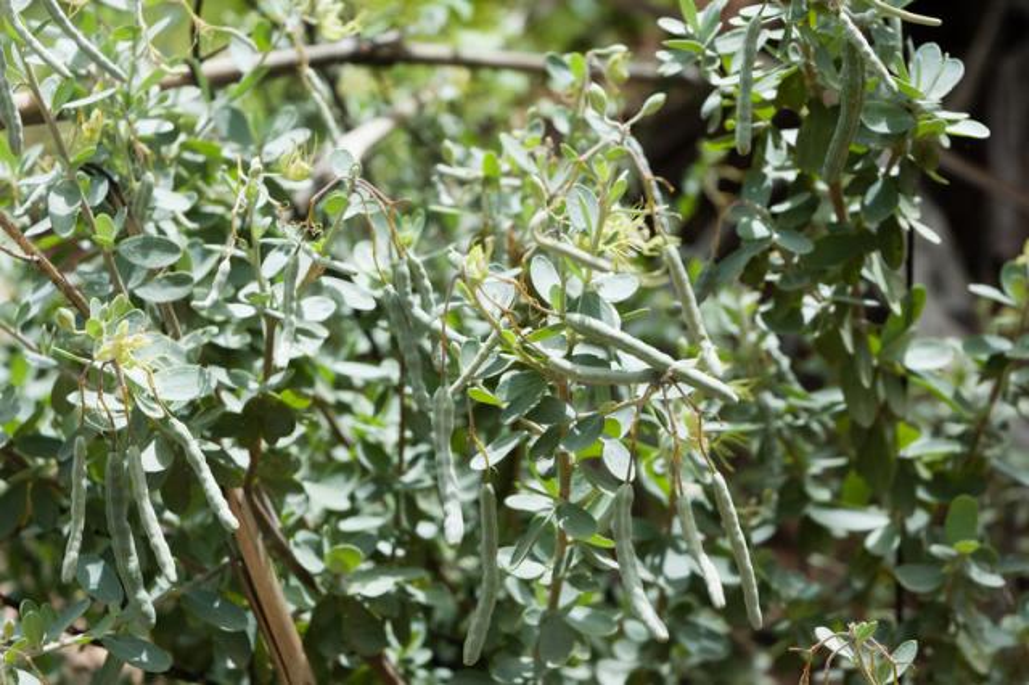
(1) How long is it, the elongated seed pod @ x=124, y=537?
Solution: about 4.6 cm
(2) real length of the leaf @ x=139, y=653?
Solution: about 1.9 cm
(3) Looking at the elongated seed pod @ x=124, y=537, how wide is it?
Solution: about 0.5 cm
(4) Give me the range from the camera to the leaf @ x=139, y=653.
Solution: about 52.9 cm
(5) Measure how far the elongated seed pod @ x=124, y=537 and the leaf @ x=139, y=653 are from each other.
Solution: about 3.4 cm
